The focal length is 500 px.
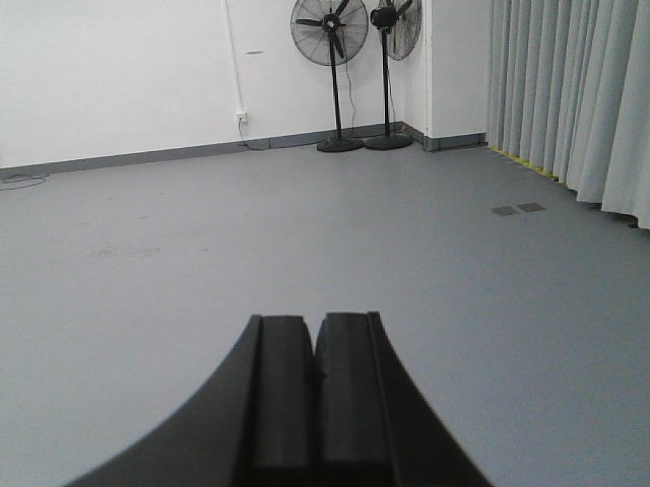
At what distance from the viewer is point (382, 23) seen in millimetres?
3684

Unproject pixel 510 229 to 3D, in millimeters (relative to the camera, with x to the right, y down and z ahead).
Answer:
(903, 33, 2309)

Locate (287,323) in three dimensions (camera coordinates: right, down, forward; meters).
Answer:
(-0.007, 0.027, 0.135)

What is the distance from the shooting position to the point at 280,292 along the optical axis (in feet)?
6.497

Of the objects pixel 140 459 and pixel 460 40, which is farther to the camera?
pixel 460 40

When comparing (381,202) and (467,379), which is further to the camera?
(381,202)

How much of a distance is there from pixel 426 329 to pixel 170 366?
838mm

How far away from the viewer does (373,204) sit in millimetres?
2809

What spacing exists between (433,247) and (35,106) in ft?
11.401

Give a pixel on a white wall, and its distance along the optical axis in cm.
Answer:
(113, 70), 400.8 cm

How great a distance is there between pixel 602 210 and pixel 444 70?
1.598m

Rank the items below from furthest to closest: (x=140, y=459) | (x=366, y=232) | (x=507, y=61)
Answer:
1. (x=507, y=61)
2. (x=366, y=232)
3. (x=140, y=459)

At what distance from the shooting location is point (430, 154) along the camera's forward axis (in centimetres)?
361.7

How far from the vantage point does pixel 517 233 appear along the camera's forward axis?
2.266 metres

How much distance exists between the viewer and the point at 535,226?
231.7 centimetres

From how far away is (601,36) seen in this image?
2.217 m

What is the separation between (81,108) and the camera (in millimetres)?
4096

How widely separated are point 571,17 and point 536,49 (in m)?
0.338
